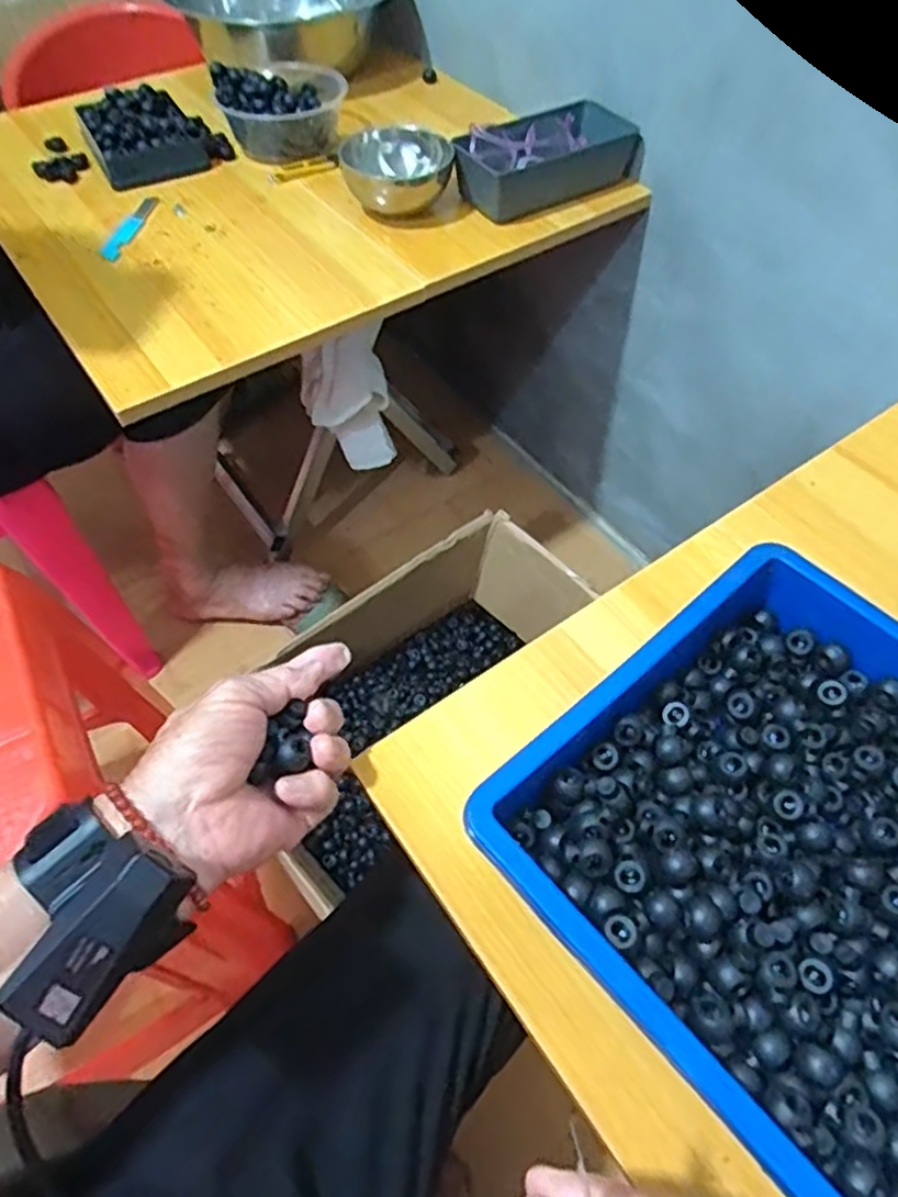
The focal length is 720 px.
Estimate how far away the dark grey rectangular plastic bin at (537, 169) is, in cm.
74.9
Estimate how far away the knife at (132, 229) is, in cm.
72.0
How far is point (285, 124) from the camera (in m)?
0.77
